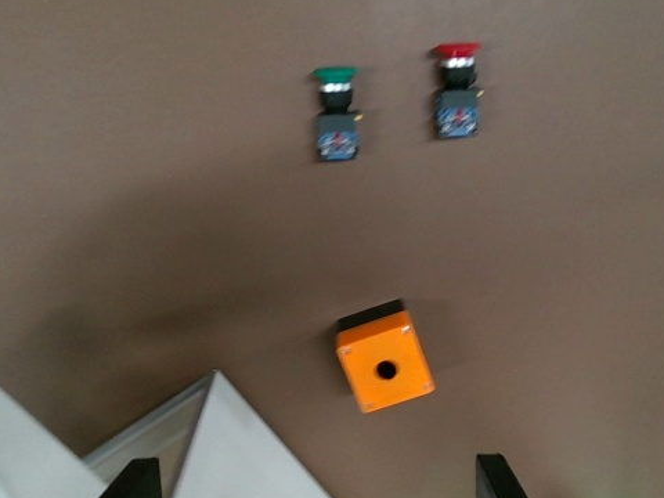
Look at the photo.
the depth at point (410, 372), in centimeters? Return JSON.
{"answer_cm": 50.3}
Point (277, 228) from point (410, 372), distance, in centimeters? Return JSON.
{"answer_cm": 18.8}
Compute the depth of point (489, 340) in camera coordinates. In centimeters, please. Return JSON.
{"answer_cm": 56.0}
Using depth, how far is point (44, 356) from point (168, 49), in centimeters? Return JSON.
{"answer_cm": 34.0}
